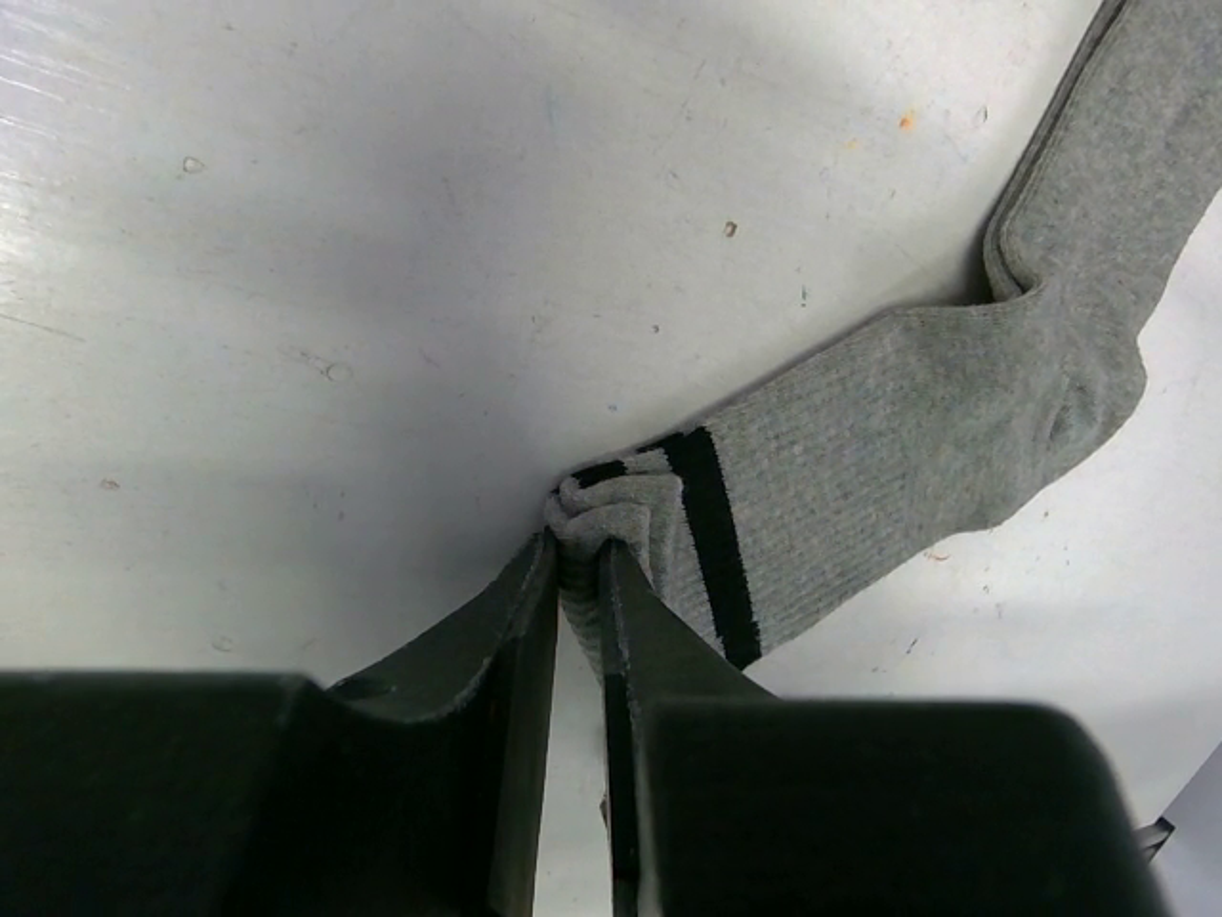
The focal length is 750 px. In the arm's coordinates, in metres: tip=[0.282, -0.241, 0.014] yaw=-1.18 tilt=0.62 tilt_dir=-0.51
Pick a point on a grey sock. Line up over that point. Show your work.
Grey sock: pixel (909, 438)
Where the gripper would land: (576, 550)
Gap right in the picture ≈ 0.088 m
Gap up in the picture ≈ 0.006 m
Picture right, in the arm's axes = (cos(yaw), sin(yaw)) = (cos(-1.18), sin(-1.18)) = (0.381, -0.925)
Picture up, in the arm's axes = (-sin(yaw), cos(yaw)) = (0.925, 0.381)
Move = gap right × picture right + gap up × picture up = 0.088 × (0.381, -0.925) + 0.006 × (0.925, 0.381) = (0.039, -0.079) m
Target = tip + move = (0.282, -0.241) + (0.039, -0.079) = (0.321, -0.320) m
Distance to move = √(0.039² + (-0.079)²) = 0.088 m
Lined up already (within 0.02 m)? 0.088 ≥ 0.02, so no
